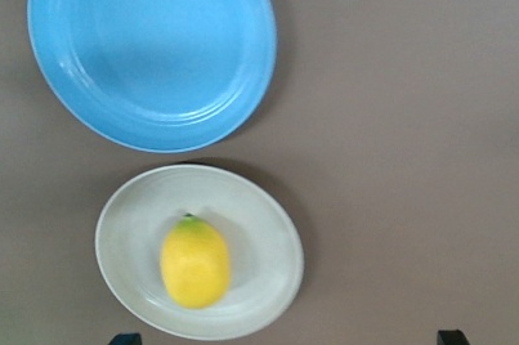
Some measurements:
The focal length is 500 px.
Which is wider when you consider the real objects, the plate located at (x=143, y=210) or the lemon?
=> The plate.
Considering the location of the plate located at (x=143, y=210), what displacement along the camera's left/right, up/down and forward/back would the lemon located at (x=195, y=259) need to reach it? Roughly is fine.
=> Left 0.06 m, then up 0.04 m, then forward 0.03 m.
